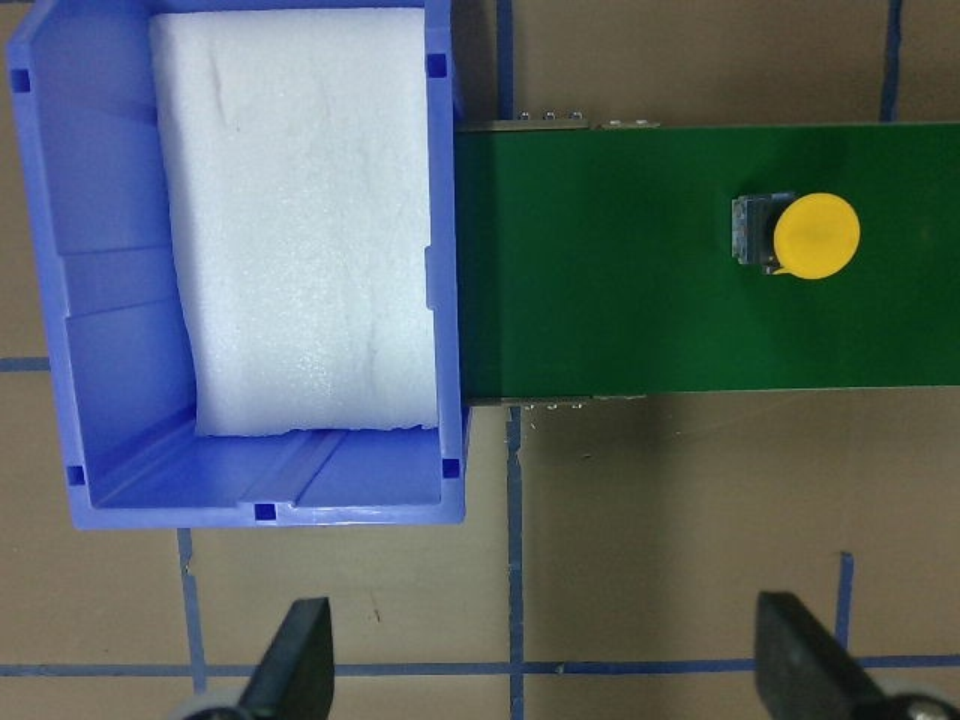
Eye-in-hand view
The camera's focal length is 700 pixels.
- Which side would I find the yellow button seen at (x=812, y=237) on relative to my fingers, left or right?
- Right.
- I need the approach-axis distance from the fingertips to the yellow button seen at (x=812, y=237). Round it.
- About 7 inches.
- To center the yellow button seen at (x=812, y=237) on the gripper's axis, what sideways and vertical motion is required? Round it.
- 6 inches right; 4 inches up.
